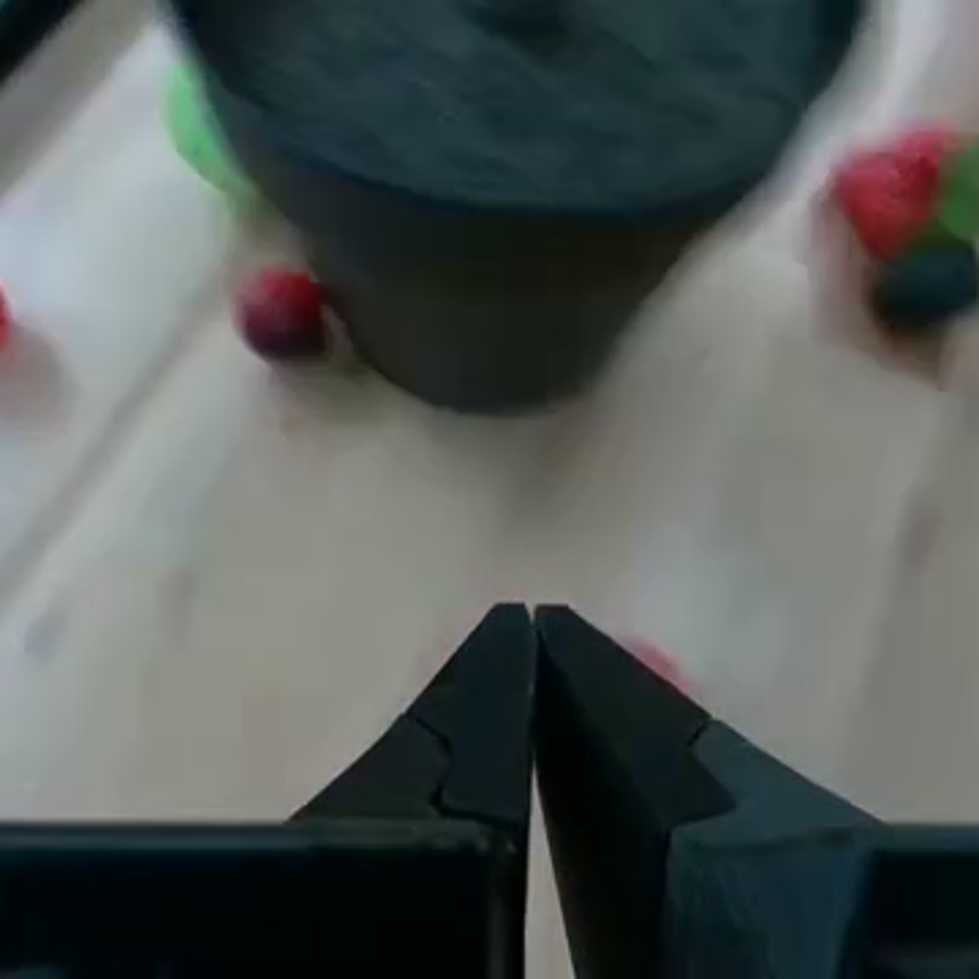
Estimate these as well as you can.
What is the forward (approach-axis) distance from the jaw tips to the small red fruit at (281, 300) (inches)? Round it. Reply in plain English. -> Along the tool axis, the small red fruit at (281, 300) sits beyond the tool tip by 5 inches.
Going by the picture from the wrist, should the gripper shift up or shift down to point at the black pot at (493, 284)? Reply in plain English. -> In the camera picture, the jaws need to travel toward the black pot by going up.
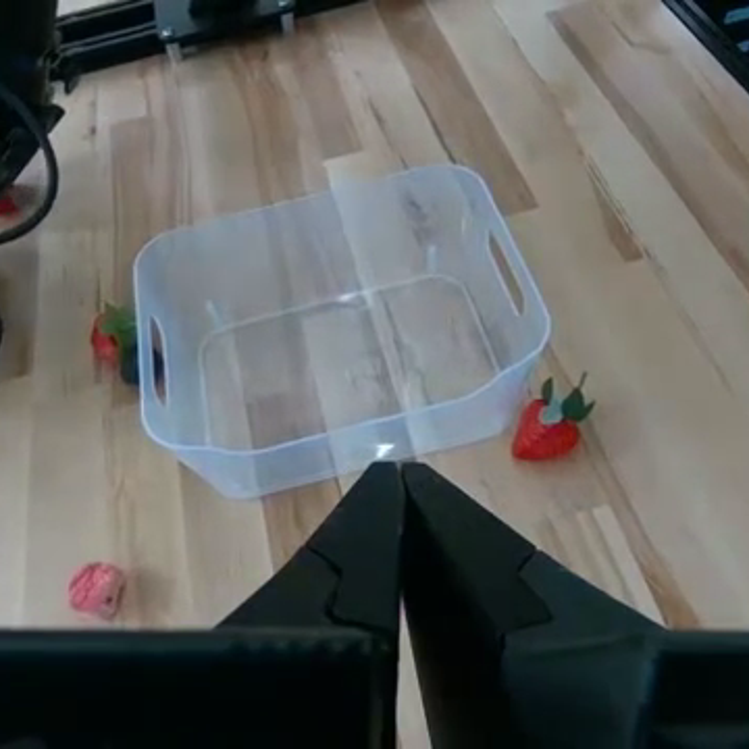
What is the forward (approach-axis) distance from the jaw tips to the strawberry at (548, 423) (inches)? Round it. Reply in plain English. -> Along the tool axis, the strawberry at (548, 423) sits beyond the tool tip by 9 inches.
